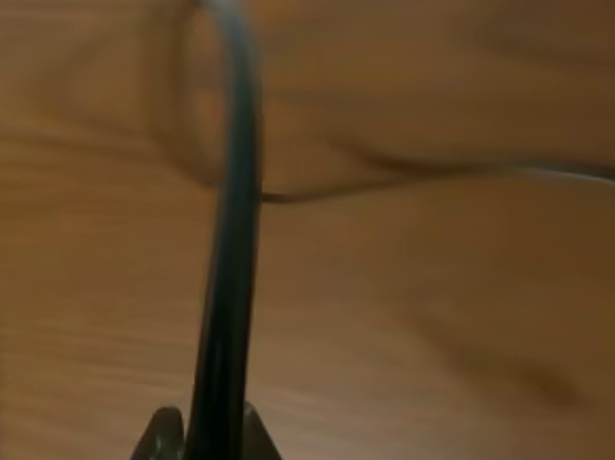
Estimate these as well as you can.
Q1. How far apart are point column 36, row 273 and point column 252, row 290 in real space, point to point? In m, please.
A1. 0.126

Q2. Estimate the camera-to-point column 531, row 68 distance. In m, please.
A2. 0.321

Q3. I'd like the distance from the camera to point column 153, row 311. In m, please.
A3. 0.348

